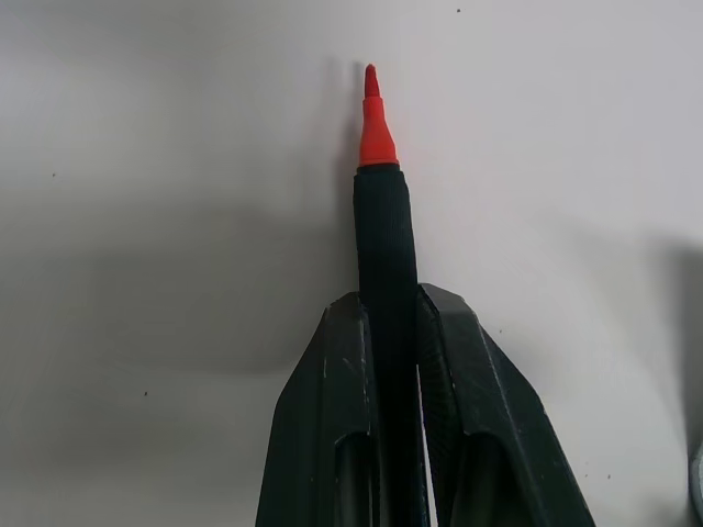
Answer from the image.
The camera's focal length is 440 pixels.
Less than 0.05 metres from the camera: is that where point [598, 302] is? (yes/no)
no

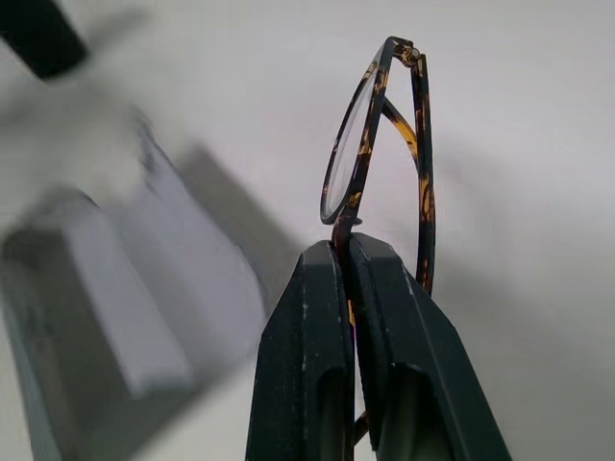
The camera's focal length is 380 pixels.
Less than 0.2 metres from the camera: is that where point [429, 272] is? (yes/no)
yes

